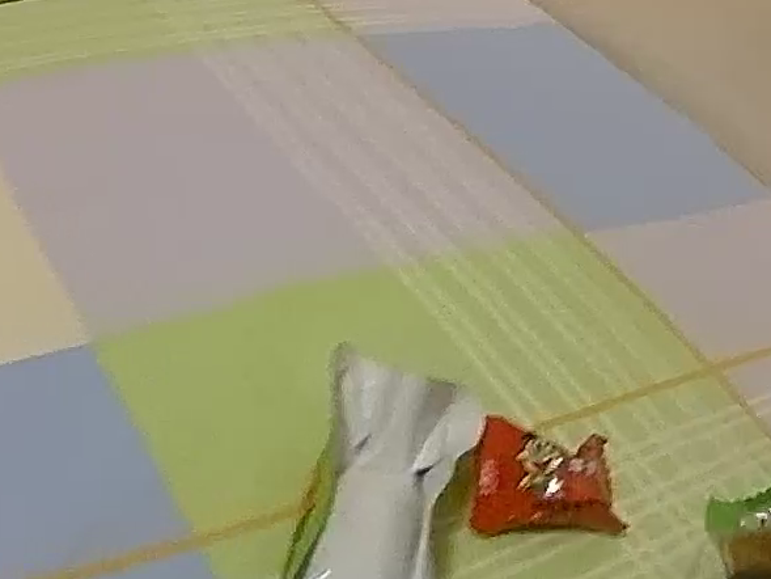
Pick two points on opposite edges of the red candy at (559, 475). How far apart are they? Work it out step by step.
Physical size ≈ 3.5 cm
Opposite edges: (475, 475), (609, 475)
Size in pixels = 609 - 475 = 134 px
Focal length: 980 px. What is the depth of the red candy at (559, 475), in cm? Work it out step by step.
Distance = focal length · physical size / size in pixels = 980 · 3.5 / 134 = 25.6 cm
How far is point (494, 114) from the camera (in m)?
0.387
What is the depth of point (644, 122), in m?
0.404
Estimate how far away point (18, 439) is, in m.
0.242
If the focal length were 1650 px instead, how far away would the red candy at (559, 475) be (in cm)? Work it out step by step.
Distance = focal length · physical size / size in pixels = 1650 · 3.5 / 134 = 43.1 cm
